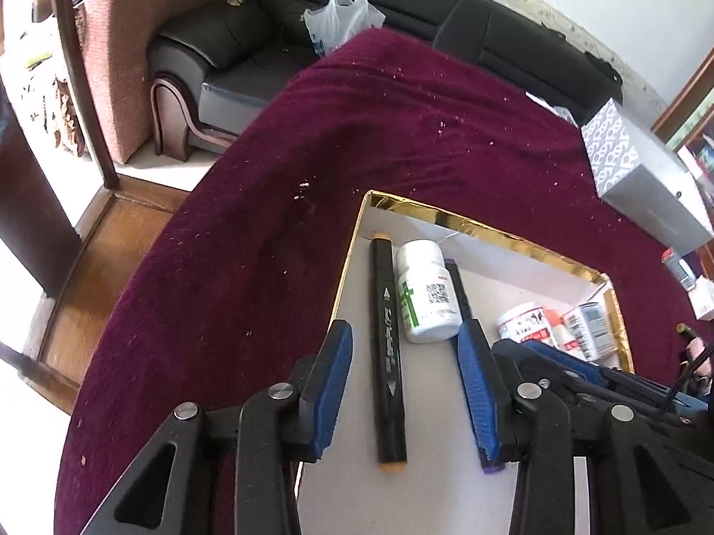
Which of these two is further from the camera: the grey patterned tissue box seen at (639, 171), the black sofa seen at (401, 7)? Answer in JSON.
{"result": "black sofa"}
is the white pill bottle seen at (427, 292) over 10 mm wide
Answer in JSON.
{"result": true}
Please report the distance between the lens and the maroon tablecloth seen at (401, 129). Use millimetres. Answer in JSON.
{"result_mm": 322}
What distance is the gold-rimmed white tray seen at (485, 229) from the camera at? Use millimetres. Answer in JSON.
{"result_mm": 223}
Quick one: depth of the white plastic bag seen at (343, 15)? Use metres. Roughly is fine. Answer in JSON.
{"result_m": 0.89}
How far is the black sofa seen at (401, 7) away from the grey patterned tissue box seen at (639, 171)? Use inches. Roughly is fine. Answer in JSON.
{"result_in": 45}
